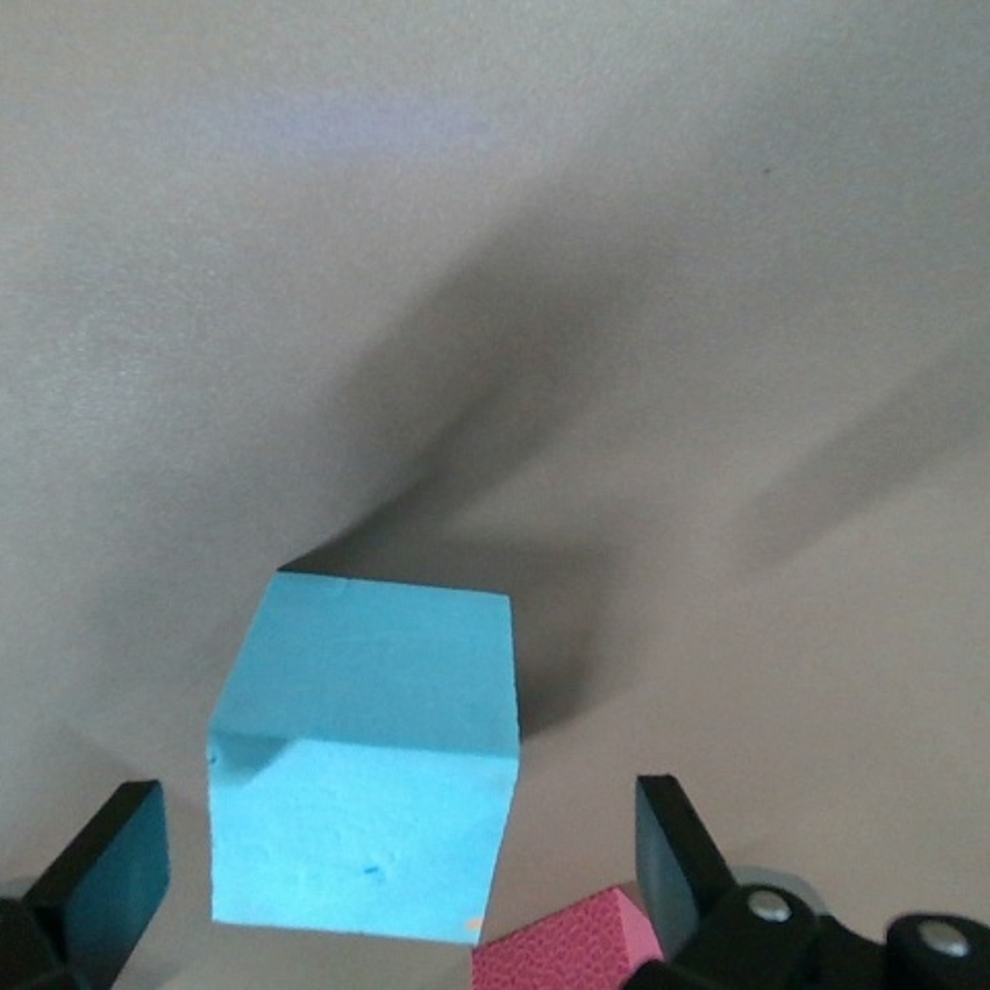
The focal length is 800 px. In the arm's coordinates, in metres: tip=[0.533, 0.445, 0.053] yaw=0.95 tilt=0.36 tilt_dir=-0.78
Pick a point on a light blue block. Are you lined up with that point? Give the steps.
Light blue block: at (361, 731)
Where the gripper would land: (404, 788)
Gap right in the picture ≈ -0.008 m
Gap up in the picture ≈ 0.014 m
Picture right, in the arm's axes = (cos(yaw), sin(yaw)) = (cos(0.95), sin(0.95)) = (0.582, 0.813)
Picture up, in the arm's axes = (-sin(yaw), cos(yaw)) = (-0.813, 0.582)
Move = gap right * picture right + gap up * picture up = -0.008 * (0.582, 0.813) + 0.014 * (-0.813, 0.582) = (-0.016, 0.002) m
Goal = tip + move = (0.533, 0.445) + (-0.016, 0.002) = (0.517, 0.447) m
Distance to move = sqrt((-0.016)^2 + 0.002^2) = 0.016 m
Lined up (within 0.02 m)? 0.016 < 0.02, so yes
